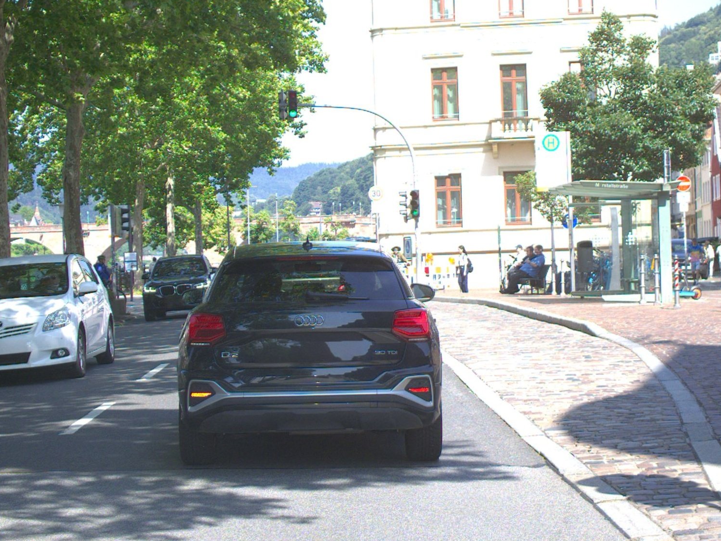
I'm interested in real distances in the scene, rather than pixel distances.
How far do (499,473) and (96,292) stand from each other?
11769 millimetres

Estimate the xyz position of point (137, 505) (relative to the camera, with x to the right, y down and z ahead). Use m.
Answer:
(-1.30, 1.36, 9.67)

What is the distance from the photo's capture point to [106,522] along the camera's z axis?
903cm

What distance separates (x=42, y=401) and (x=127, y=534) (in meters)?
9.10

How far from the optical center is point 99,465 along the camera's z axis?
452 inches

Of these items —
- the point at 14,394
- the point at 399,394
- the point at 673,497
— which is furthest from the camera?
the point at 14,394

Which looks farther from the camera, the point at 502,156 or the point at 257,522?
the point at 502,156

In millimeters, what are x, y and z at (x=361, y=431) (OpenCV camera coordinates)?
(6, 994, 10300)

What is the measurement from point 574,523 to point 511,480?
5.50 feet

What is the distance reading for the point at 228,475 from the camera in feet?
35.4

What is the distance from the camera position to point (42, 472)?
11.2 metres

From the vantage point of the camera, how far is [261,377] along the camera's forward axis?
10434 millimetres

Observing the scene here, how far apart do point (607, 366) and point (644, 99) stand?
21.9 m

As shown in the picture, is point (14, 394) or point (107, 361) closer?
point (14, 394)

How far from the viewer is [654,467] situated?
35.0 ft

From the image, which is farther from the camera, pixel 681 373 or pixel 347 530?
pixel 681 373

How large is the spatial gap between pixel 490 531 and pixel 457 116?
56918 mm

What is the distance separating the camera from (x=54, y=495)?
1009cm

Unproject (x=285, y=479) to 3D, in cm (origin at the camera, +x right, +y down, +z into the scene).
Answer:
(-48, 133, 1059)

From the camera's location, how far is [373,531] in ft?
28.4

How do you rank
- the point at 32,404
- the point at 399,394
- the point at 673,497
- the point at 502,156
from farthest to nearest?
the point at 502,156 > the point at 32,404 > the point at 399,394 > the point at 673,497

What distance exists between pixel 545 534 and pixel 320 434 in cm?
230

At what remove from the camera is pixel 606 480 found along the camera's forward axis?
10277 mm
